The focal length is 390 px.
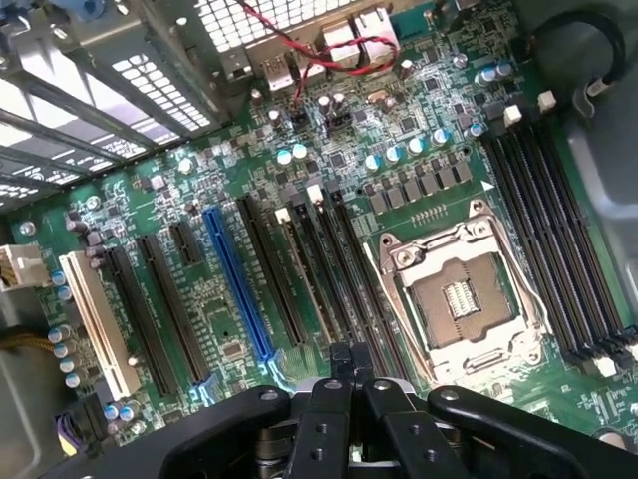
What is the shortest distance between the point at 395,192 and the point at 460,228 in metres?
0.043

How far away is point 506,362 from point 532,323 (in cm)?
2.7

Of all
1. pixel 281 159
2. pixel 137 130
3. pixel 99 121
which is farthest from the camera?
pixel 281 159

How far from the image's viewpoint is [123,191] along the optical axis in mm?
228

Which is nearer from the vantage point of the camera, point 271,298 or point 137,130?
point 137,130

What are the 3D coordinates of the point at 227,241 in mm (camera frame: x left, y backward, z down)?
(50, -218, -1)

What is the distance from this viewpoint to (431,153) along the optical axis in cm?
22.6

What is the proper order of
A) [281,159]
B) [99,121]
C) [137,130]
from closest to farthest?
[99,121], [137,130], [281,159]

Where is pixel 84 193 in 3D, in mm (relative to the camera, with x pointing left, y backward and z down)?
(137, -228, -30)

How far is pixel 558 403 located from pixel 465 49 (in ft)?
0.701

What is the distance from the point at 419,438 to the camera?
0.081m

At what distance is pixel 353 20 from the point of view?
19.6 centimetres

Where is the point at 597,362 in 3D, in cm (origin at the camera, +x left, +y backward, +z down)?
(-15.3, -21.2, 6.5)

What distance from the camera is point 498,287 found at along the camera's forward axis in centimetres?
22.5

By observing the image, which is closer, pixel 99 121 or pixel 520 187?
pixel 99 121

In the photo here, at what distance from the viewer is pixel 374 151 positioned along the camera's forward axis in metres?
0.226

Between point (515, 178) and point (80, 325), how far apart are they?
0.266m

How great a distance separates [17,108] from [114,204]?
0.093 m

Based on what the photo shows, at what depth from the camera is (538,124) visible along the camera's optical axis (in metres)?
0.221

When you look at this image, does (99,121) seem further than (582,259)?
No

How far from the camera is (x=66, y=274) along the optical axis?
0.213 metres

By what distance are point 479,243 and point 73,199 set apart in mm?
236

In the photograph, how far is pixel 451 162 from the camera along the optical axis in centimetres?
22.5
